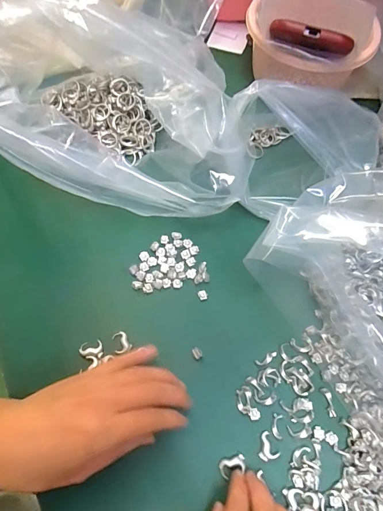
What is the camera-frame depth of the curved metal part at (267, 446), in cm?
29.0
